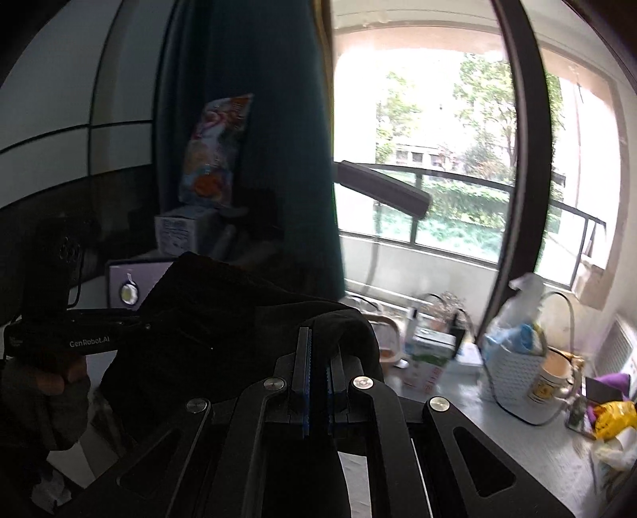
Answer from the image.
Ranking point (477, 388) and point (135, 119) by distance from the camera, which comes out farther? Out of point (477, 388) and point (135, 119), the one further from the camera is point (135, 119).
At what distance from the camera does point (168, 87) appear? The distance between the lens and point (168, 87) is 17.0in.
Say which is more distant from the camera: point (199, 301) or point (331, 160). From the camera's viewpoint, the farther of point (199, 301) and point (331, 160) is point (331, 160).
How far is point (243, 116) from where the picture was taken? The distance from the camera to point (243, 116) is 20.5in.
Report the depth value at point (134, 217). In this image, the depth of point (134, 217) is roughly 20.4in.
